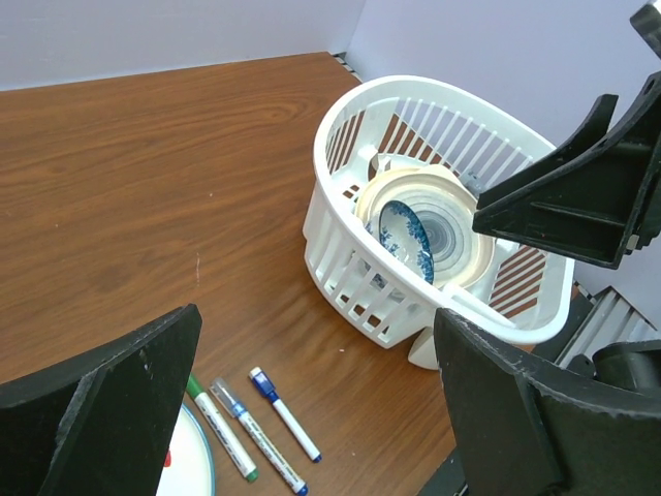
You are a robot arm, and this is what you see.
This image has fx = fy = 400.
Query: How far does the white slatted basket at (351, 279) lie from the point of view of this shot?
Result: Roughly 45.0 cm.
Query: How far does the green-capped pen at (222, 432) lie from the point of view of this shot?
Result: Roughly 37.2 cm.
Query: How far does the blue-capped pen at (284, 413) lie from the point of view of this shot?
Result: Roughly 40.2 cm.
